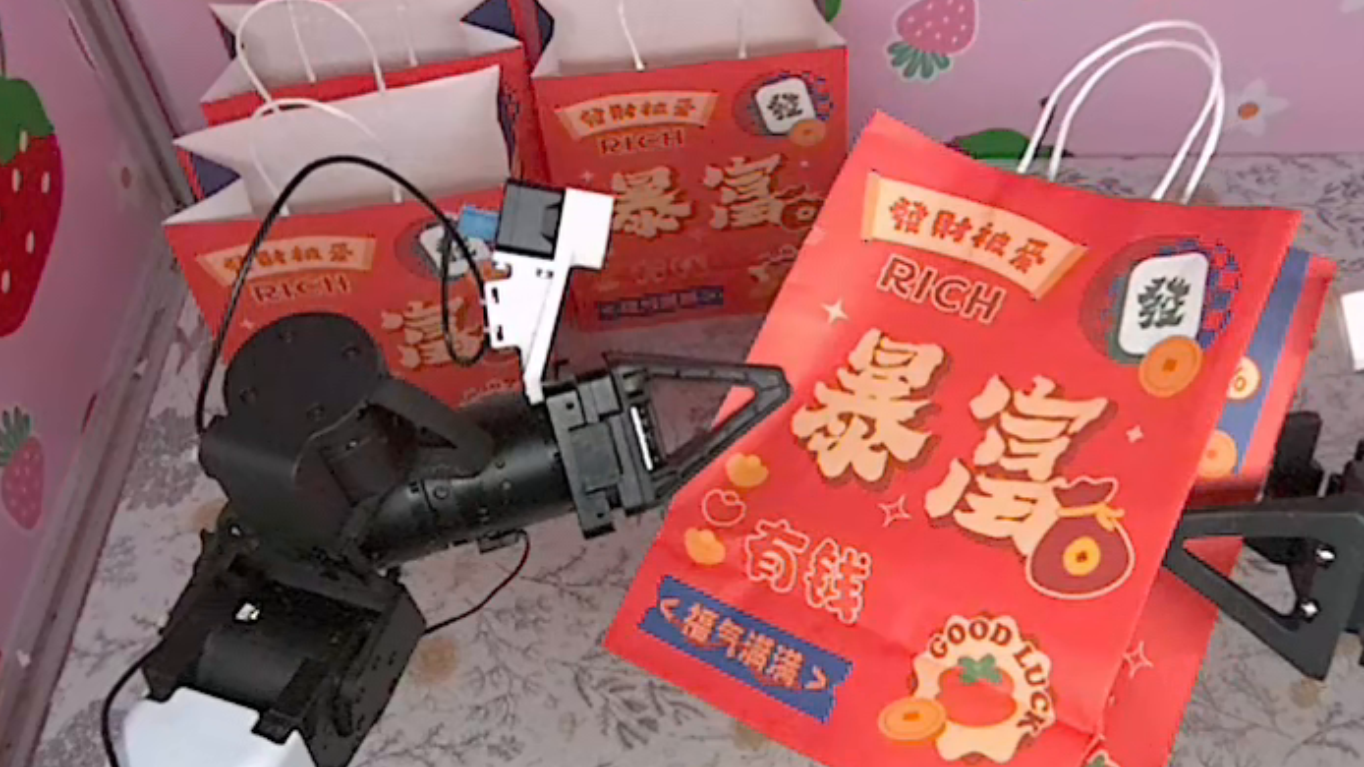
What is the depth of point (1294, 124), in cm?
124.5
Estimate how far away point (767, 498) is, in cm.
61.3
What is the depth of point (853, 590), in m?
0.57
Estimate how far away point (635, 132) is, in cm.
98.0
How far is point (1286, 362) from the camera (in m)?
0.59
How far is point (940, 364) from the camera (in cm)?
61.3
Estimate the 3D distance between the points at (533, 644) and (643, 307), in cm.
28.4
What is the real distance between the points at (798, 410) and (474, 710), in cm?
43.2
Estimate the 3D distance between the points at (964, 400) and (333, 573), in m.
0.26
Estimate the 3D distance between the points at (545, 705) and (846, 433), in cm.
42.5
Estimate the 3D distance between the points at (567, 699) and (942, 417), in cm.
45.0
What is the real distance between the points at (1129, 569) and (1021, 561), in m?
0.04
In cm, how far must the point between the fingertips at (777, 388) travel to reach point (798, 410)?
1.3
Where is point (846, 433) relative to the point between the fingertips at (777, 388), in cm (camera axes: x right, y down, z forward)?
3.0, 1.9, -1.6
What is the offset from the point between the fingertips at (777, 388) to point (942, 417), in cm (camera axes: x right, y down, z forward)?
7.0, 1.1, -2.9
